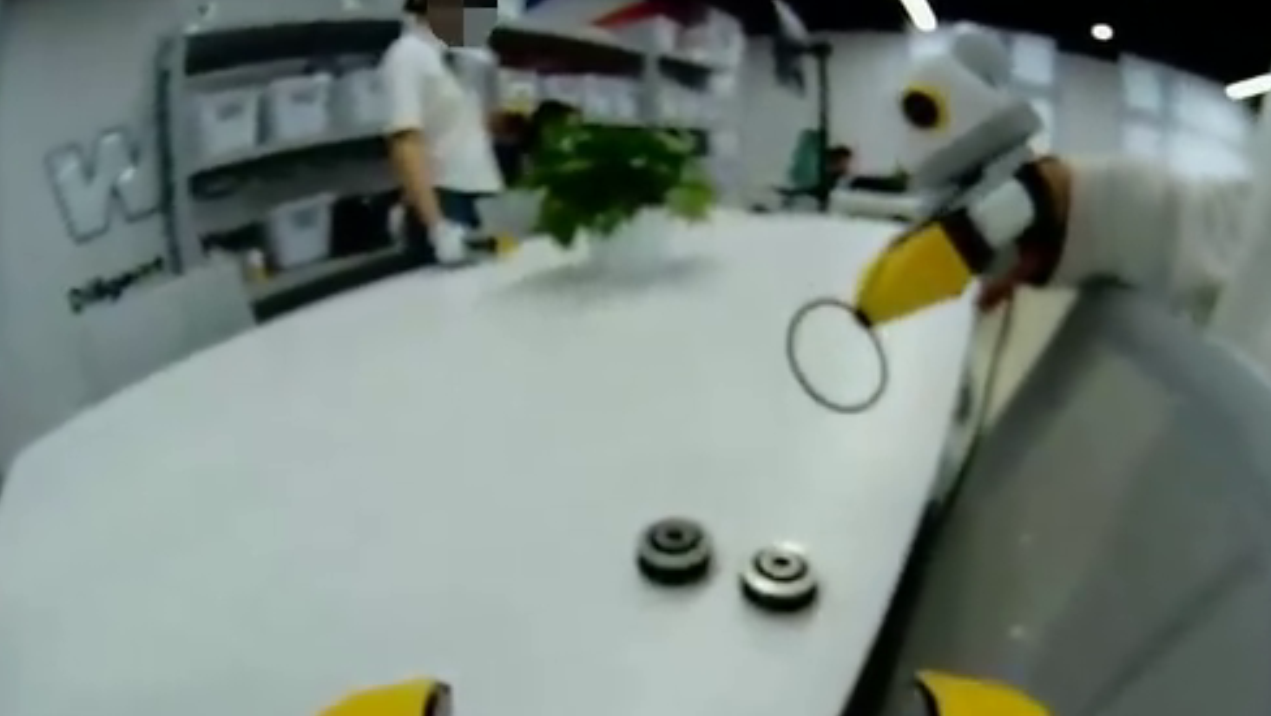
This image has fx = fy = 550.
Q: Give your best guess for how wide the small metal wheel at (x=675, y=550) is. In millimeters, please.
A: 42
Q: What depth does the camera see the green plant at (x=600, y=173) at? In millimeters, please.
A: 845
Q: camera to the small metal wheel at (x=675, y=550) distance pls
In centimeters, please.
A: 30.3
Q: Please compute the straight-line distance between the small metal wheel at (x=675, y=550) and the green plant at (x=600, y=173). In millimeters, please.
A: 741
